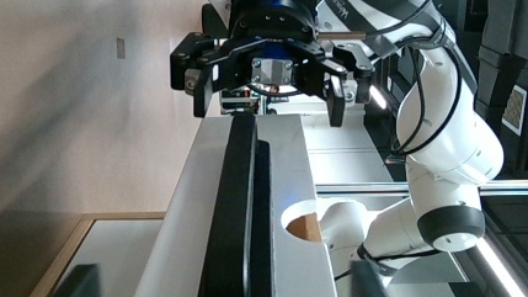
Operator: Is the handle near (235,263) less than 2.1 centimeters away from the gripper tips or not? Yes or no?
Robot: Yes.
